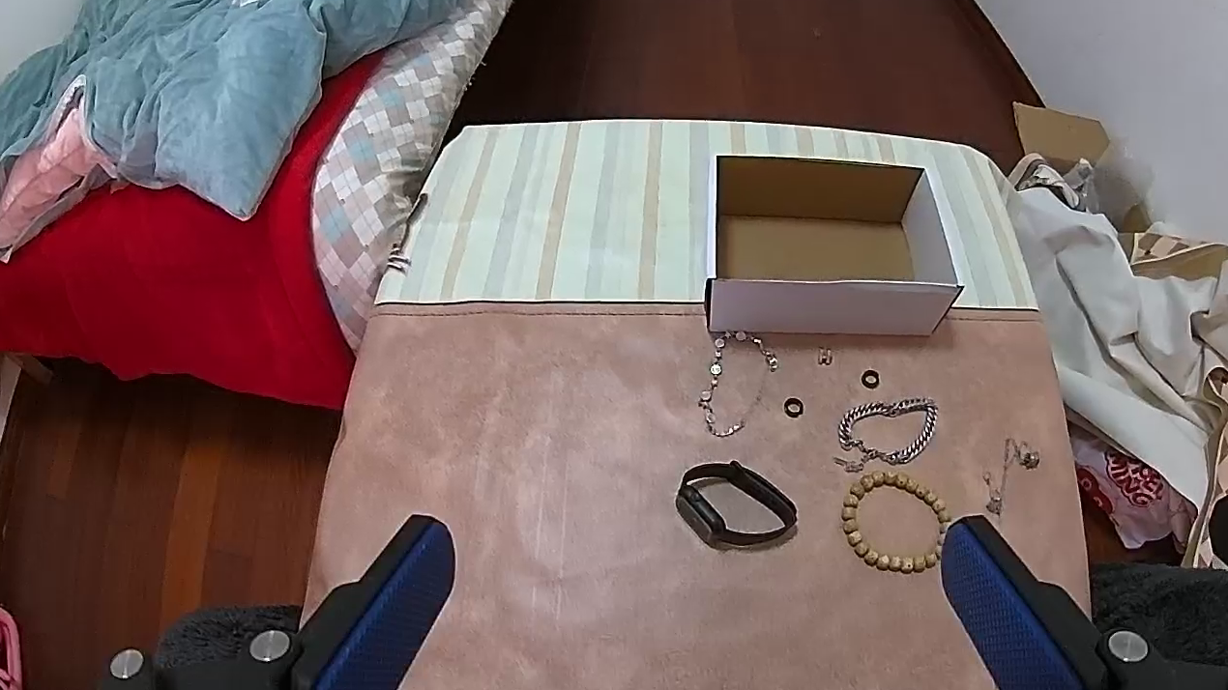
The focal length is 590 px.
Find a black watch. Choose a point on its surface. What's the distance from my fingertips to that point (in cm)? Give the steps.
Where the fingertips would meet: at (693, 500), depth ≈ 13.1 cm
Black watch: at (698, 511), depth ≈ 36.6 cm
Ahead = object depth - fingertip depth = 36.6 - 13.1 = 23.5 cm
Right of the fingertips ≈ 0.3 cm
Down from the fingertips ≈ 7.0 cm
Straight-line distance = √(ahead² + right² + down²) = √(23.5² + 0.3² + 7.0²) = 24.5 cm
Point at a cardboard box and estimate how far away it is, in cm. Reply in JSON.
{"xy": [811, 245], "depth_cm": 49.1}
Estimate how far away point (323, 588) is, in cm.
34.5
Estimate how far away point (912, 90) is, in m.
1.317
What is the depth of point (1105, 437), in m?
0.704
